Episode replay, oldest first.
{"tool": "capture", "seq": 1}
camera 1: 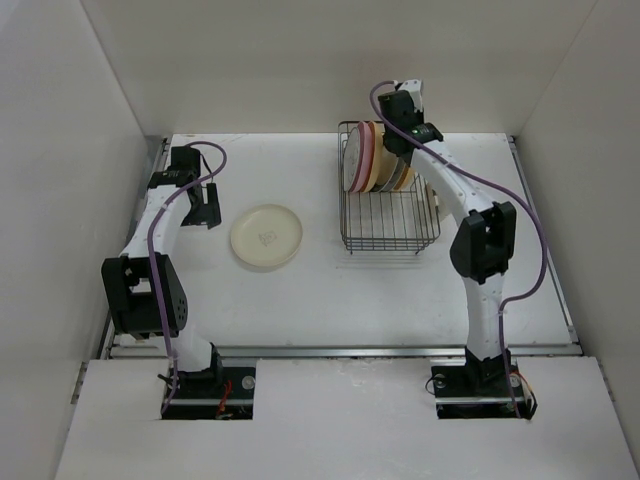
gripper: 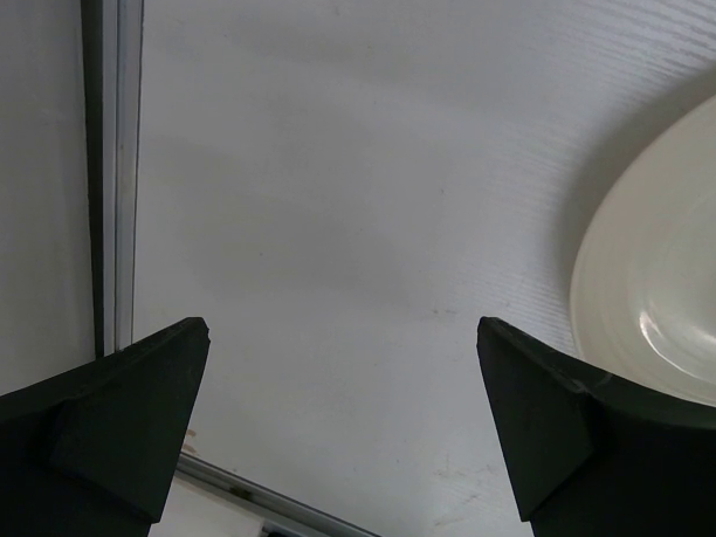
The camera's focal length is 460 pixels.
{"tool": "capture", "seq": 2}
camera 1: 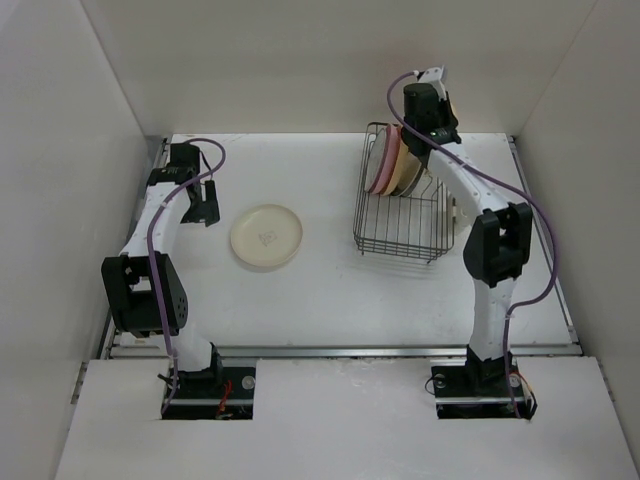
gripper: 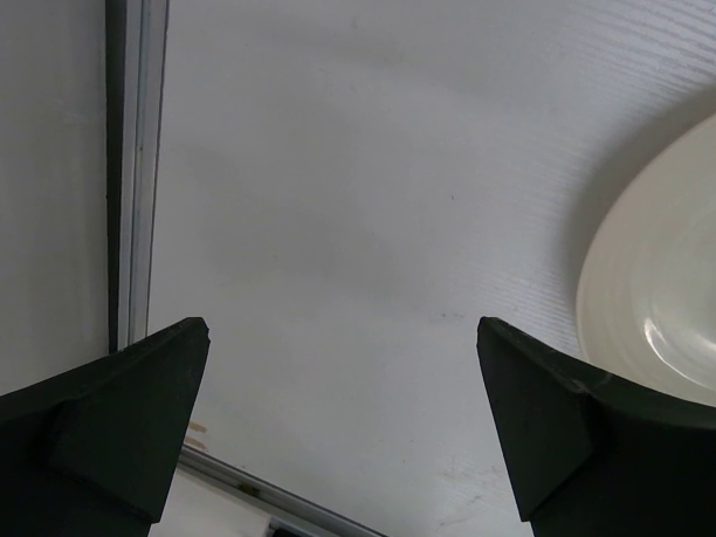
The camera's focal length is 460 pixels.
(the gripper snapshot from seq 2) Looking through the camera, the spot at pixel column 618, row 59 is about 200 millimeters away.
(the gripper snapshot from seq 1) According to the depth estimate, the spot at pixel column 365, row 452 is 324 millimeters from the camera.
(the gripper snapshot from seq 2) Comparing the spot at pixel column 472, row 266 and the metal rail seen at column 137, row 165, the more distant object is the metal rail seen at column 137, row 165.
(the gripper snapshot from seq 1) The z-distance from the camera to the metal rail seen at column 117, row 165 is 305 millimeters.
